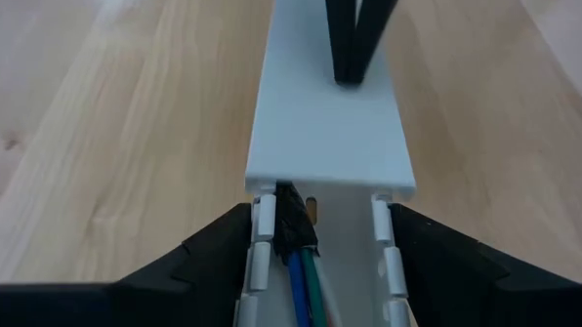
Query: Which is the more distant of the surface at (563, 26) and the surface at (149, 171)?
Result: surface at (563, 26)
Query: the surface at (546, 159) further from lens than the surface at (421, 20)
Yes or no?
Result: no
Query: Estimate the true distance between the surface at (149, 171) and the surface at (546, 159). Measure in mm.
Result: 196
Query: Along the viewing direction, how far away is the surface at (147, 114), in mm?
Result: 167
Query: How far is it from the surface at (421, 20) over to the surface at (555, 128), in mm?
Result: 106
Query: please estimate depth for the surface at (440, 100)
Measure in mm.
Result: 177
